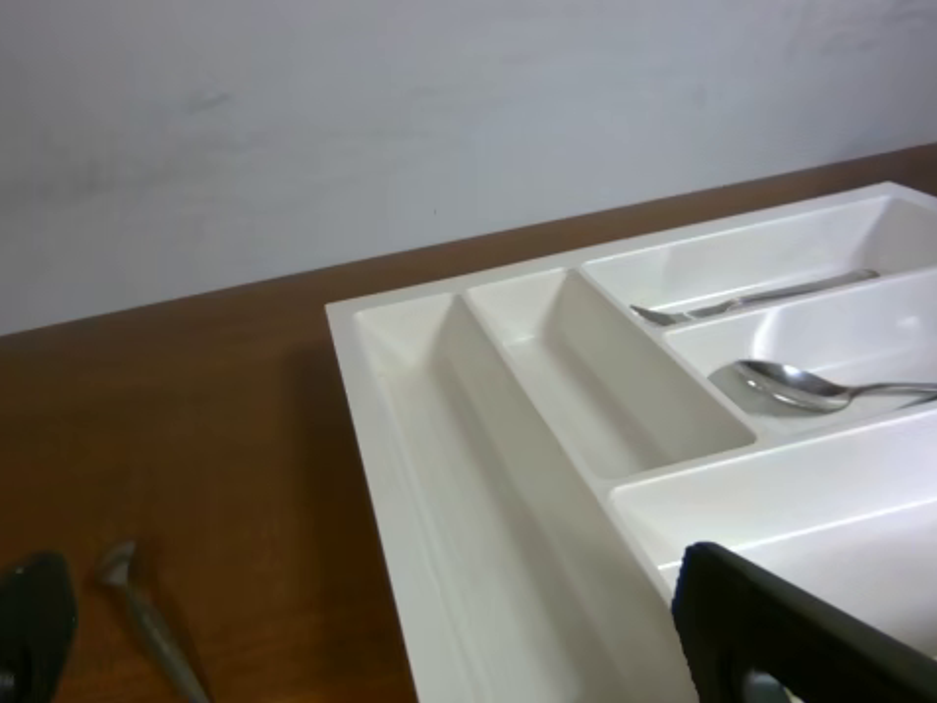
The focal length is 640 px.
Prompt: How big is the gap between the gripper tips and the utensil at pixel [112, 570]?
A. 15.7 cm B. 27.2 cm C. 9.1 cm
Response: B

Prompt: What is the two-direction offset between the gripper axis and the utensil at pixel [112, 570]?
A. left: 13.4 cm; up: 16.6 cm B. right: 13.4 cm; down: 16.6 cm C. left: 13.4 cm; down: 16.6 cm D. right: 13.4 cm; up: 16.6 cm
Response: C

